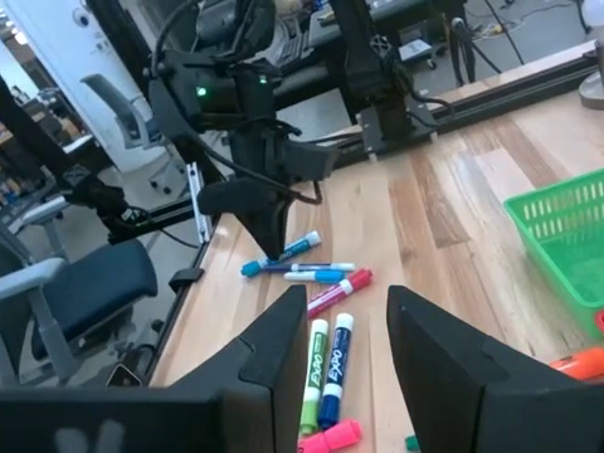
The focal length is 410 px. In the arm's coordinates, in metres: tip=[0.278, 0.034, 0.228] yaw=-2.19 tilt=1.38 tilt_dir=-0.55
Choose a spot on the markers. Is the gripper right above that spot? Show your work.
Markers: at (297, 268)
Spot straight below the gripper: below the image
Offset right in the image ≈ -0.113 m
Offset up in the image ≈ 0.344 m
Image right, in the arm's axes = (cos(yaw), sin(yaw)) = (cos(-2.19), sin(-2.19)) = (-0.580, -0.814)
Image up, in the arm's axes = (-sin(yaw), cos(yaw)) = (0.814, -0.580)
Move = offset right × image right + offset up × image up = -0.113 × (-0.580, -0.814) + 0.344 × (0.814, -0.580) = (0.346, -0.108) m
Goal = tip + move = (0.278, 0.034) + (0.346, -0.108) = (0.624, -0.074) m
Distance to move = √(0.346² + (-0.108)²) = 0.362 m
Lined up (within 0.02 m)? 0.362 ≥ 0.02, so no
